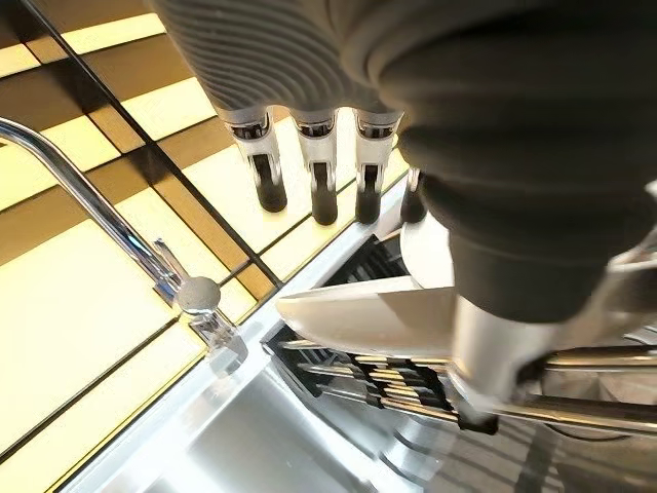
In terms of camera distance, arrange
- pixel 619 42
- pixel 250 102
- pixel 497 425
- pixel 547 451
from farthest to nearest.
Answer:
pixel 547 451 → pixel 497 425 → pixel 250 102 → pixel 619 42

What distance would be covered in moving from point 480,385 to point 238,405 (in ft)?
0.97

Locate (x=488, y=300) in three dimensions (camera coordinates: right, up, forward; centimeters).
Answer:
(3.7, -0.8, 7.8)

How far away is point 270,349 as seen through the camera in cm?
34.9

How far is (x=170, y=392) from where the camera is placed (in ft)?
1.15

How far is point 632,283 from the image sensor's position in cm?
9.5

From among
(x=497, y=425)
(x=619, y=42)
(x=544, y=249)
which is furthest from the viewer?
(x=497, y=425)

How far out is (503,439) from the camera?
1.076 ft

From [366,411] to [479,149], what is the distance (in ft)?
1.29

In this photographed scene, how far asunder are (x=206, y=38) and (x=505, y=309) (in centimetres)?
9.3

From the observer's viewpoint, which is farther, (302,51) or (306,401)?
(306,401)

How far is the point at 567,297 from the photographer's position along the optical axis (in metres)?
0.07

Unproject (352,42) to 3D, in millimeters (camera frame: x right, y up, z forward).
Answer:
(3, 40, 59)

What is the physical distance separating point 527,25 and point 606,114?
16 mm

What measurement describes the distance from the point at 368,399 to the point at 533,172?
0.793 ft

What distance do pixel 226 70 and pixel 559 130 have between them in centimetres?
7.5

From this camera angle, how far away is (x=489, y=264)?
0.231 feet

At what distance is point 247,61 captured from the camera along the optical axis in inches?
3.02

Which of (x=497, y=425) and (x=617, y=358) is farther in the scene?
(x=497, y=425)

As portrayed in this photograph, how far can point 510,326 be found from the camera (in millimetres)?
85

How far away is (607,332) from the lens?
10.2cm

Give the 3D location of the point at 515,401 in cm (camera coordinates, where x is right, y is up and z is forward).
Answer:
(5.8, -4.4, 10.5)
